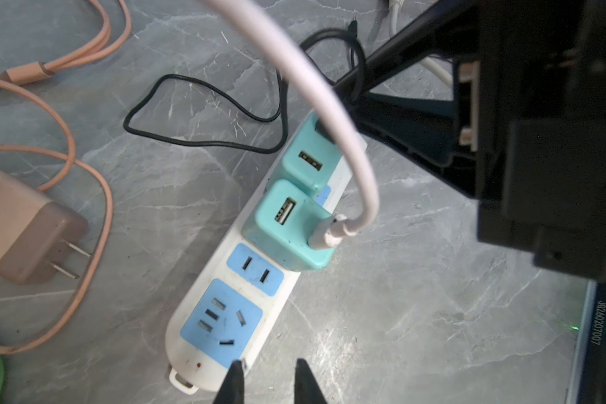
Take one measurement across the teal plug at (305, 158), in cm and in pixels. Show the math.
Physical size ≈ 2.5 cm
Opposite edges: (287, 148), (331, 174)
Size in pixels = √((331 - 287)² + (174 - 148)²) = 51 px
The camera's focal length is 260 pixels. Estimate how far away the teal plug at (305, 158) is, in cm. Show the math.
Distance = focal length × physical size / size in pixels = 260 × 2.5 / 51 = 12.7 cm
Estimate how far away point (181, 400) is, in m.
0.157
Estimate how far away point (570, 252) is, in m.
0.070
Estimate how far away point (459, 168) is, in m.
0.104
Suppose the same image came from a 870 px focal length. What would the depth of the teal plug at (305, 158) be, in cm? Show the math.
Distance = focal length × physical size / size in pixels = 870 × 2.5 / 51 = 42.6 cm
